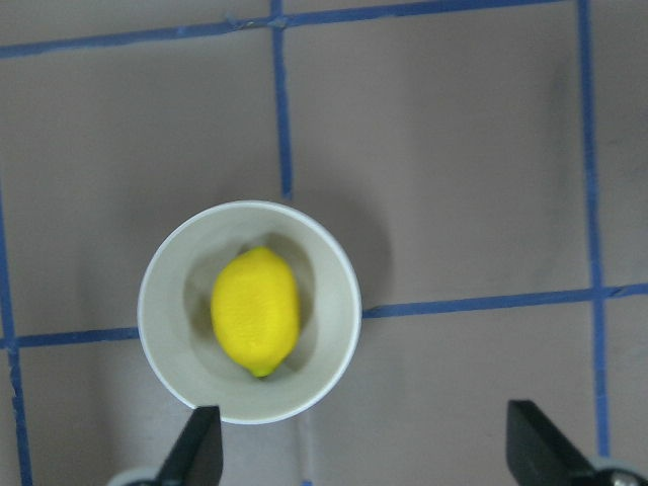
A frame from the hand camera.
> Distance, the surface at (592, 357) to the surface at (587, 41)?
~256 millimetres
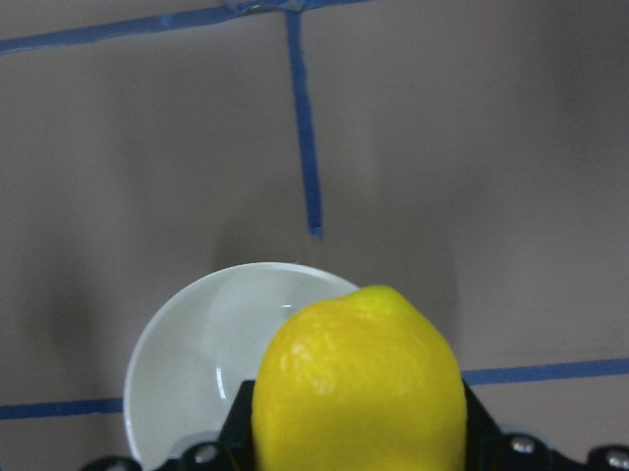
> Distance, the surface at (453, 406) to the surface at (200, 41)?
~253 millimetres
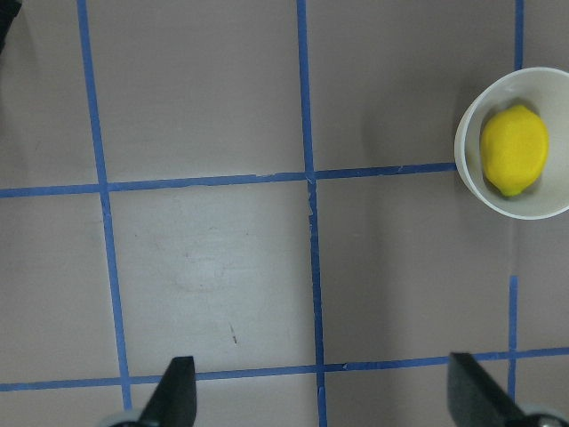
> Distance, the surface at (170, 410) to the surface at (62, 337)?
~465 millimetres
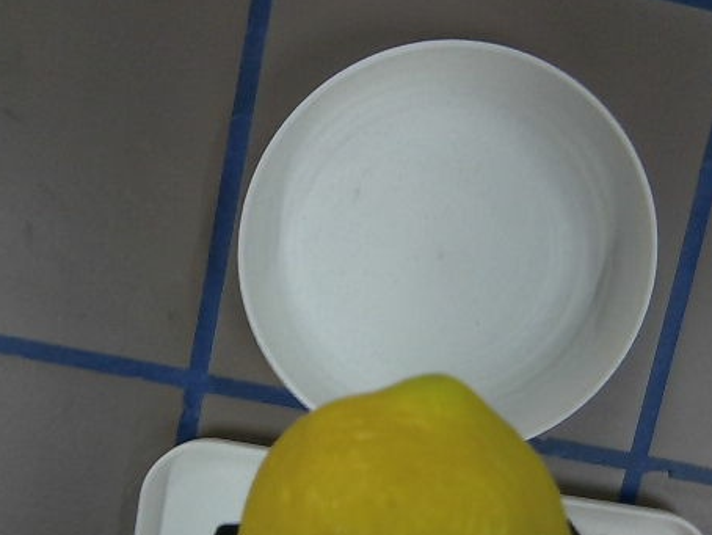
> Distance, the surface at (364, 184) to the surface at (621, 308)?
~141 millimetres
